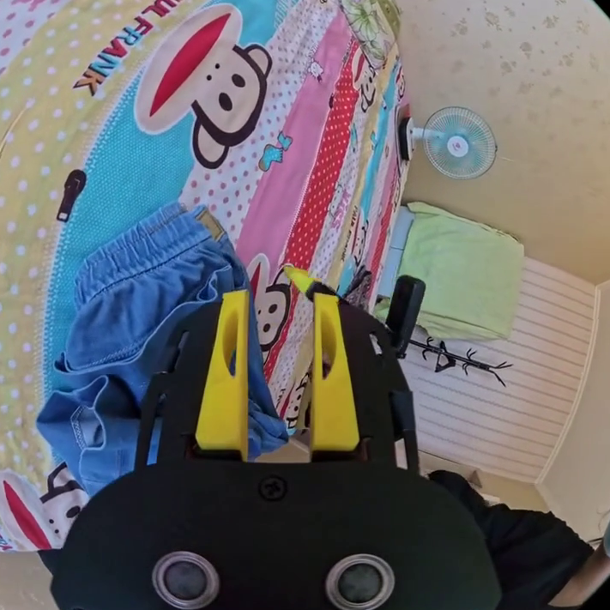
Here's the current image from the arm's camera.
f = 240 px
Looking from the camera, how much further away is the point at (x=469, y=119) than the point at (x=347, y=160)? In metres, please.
0.192 m
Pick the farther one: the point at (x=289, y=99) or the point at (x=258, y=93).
the point at (x=289, y=99)
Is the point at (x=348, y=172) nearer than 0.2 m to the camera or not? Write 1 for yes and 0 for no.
0
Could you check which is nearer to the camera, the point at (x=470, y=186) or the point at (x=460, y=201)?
the point at (x=470, y=186)
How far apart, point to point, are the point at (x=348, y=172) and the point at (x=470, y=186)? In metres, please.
1.422 m
